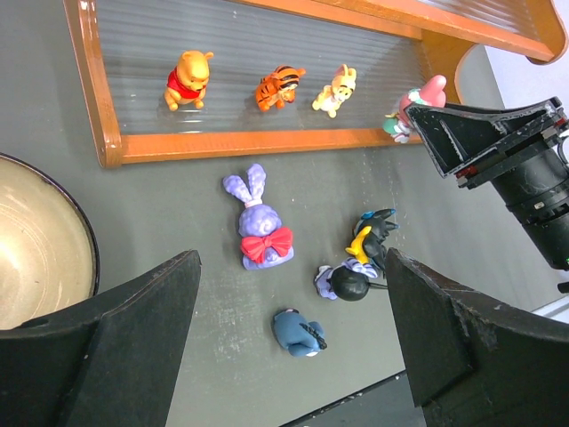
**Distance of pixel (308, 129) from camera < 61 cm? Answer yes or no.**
yes

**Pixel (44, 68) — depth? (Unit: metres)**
approximately 0.26 m

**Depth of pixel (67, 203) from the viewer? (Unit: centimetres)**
approximately 19 cm

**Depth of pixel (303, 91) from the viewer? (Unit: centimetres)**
approximately 39 cm

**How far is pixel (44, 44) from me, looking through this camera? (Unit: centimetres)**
approximately 26 cm

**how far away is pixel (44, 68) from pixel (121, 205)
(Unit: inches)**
approximately 5 in

